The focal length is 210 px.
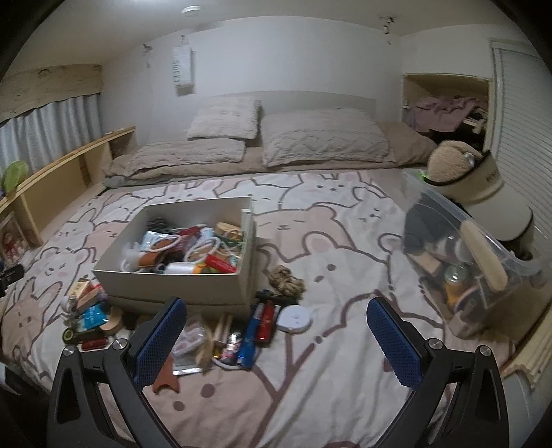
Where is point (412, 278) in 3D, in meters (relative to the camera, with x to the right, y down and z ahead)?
(0.297, 0.092, 0.400)

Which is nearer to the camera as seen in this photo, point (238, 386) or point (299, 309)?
point (238, 386)

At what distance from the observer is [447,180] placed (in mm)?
284

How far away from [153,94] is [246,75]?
65.4cm

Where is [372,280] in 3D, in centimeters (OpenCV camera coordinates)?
(19.6, 8.9, 40.6)

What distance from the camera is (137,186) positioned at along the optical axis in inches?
36.32

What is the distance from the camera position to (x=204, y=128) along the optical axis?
39.45 inches

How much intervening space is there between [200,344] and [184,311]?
228mm

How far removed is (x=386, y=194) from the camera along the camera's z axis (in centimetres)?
72.0

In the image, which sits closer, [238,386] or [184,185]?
[238,386]

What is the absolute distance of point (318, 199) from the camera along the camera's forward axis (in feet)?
2.391

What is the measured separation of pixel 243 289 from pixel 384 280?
286 mm

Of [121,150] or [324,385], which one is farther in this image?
[121,150]

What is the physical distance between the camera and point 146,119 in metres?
1.133

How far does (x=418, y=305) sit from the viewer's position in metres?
0.335

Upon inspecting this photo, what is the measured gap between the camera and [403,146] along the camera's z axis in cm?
96.2

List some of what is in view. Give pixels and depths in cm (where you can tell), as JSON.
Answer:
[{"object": "white cardboard box", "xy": [173, 281], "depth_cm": 29.6}, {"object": "white round disc", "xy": [295, 319], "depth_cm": 34.1}, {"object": "blue tube", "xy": [248, 339], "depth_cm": 31.1}, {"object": "clear plastic bin", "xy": [473, 272]}]

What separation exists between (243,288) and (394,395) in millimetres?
286
